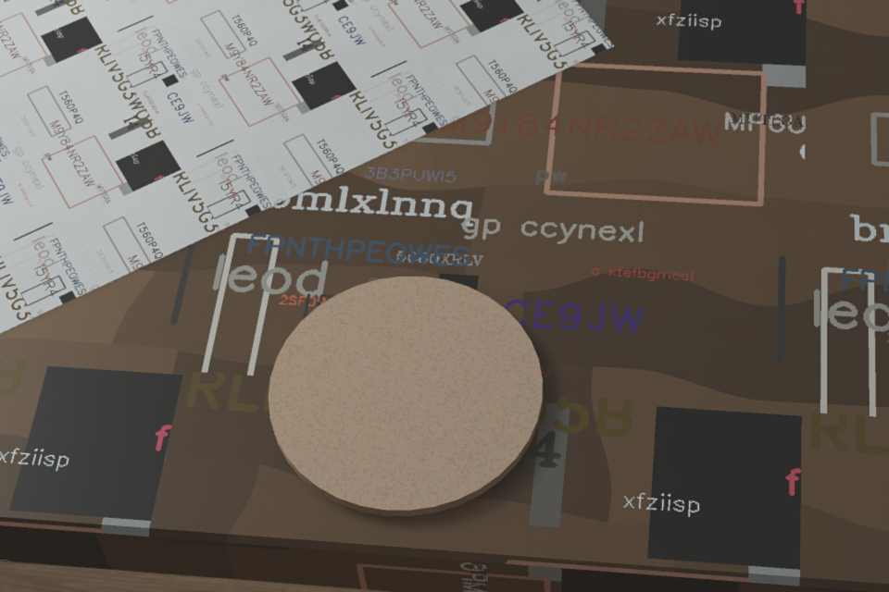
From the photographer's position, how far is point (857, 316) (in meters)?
0.635

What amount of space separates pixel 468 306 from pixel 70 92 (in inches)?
6.99

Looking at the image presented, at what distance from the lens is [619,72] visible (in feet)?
2.296

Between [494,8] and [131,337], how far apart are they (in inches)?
7.36

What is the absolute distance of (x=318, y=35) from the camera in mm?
718

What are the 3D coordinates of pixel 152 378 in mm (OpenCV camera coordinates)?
(-96, 27, 637)

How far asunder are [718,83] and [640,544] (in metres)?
0.186

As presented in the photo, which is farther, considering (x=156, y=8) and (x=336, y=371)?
(x=156, y=8)

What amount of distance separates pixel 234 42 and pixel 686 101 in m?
0.168

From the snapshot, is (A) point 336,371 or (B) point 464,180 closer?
(A) point 336,371

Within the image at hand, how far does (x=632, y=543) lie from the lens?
0.593m

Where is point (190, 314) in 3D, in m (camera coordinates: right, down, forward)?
(-0.085, 0.006, 0.650)

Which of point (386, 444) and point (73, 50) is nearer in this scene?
point (386, 444)

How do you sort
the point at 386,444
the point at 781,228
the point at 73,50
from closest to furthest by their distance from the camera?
1. the point at 386,444
2. the point at 781,228
3. the point at 73,50

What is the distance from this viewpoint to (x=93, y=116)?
702 millimetres

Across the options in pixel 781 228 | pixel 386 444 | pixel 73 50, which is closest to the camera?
pixel 386 444

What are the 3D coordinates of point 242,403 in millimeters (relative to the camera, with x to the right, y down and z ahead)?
(-66, 35, 629)

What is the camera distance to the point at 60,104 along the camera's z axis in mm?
706

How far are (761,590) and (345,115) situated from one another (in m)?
0.229

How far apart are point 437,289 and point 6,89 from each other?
0.187m

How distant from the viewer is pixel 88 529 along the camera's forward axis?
0.608m

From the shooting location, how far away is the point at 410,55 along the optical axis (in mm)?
710

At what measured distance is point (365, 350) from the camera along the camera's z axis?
2.079 ft
